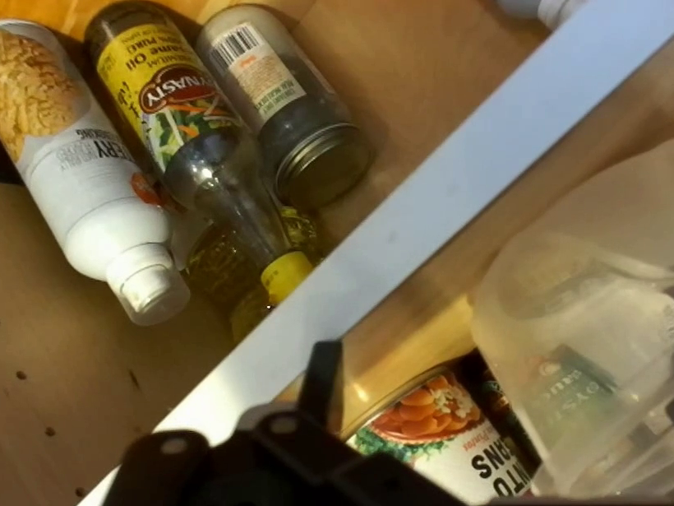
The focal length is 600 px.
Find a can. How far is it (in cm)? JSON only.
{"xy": [429, 429], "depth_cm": 27.6}
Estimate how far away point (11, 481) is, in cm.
24.7
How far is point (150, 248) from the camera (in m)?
0.32
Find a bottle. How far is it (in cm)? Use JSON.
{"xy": [154, 76], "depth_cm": 36.1}
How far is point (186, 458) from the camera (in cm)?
10.3
